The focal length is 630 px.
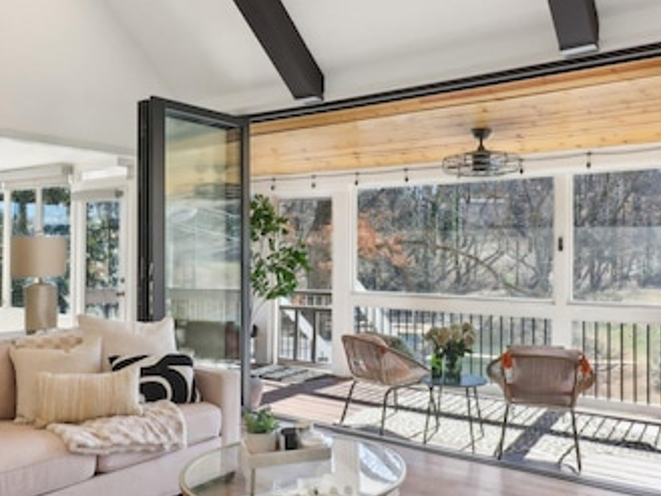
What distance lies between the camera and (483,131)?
532 cm

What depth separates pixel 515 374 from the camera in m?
4.18

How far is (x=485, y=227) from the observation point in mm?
6421

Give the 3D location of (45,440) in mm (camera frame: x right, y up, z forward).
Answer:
(-1249, -851, 2783)

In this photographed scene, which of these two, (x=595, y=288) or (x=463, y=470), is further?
(x=595, y=288)

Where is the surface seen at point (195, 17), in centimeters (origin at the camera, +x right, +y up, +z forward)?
(-93, 160, 456)

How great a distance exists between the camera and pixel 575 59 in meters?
3.46

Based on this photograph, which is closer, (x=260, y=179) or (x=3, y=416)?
(x=3, y=416)

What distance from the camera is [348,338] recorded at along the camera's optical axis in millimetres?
4972

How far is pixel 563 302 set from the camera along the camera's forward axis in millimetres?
5847

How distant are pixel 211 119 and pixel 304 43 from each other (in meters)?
0.82

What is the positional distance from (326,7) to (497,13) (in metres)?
1.07

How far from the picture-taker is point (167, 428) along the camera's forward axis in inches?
121

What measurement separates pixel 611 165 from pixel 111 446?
185 inches

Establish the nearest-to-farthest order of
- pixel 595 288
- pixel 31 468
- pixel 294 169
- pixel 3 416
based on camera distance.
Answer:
pixel 31 468, pixel 3 416, pixel 595 288, pixel 294 169

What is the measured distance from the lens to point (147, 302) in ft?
13.3

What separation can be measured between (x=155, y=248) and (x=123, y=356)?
85cm

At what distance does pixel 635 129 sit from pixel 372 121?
2.12 m

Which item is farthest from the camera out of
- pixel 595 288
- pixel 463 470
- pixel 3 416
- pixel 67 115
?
pixel 595 288

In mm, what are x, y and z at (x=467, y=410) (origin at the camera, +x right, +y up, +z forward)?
(1207, -1440, 5462)

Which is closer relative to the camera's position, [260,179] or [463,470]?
[463,470]

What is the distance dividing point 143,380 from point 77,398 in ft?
1.28

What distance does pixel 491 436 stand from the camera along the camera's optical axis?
4728mm
